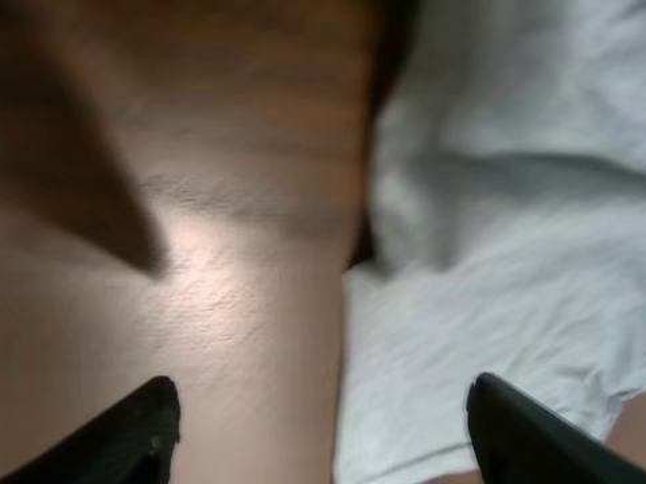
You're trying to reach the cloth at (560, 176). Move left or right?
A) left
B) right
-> B
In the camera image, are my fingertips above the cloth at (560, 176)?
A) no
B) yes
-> A
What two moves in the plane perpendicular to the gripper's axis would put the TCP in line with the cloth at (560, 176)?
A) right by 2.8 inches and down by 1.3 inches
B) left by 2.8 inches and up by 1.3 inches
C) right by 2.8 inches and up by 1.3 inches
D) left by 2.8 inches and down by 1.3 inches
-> C
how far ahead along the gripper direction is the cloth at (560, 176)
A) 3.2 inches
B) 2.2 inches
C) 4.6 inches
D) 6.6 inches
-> B
